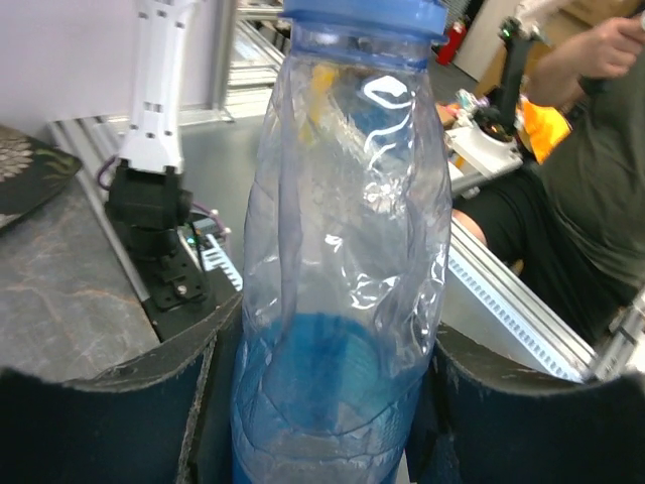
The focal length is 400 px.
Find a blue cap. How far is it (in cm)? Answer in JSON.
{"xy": [413, 17], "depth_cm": 7.8}
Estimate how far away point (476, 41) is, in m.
3.65
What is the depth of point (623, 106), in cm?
77.7
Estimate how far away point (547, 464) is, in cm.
4.5
